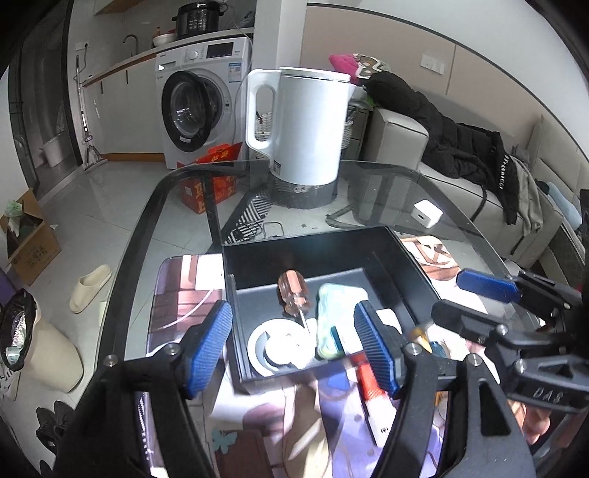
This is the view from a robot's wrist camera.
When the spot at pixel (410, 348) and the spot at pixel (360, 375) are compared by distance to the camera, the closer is the spot at pixel (410, 348).
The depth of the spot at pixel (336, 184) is 44.3 cm.
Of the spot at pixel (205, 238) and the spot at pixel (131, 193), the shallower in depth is the spot at pixel (205, 238).
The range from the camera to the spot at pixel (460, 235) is 36.7 cm.
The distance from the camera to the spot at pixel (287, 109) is 34.6 cm.
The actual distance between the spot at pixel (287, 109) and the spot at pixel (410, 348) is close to 39.3 cm.
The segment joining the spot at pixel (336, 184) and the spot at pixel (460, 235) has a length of 28.2 cm.
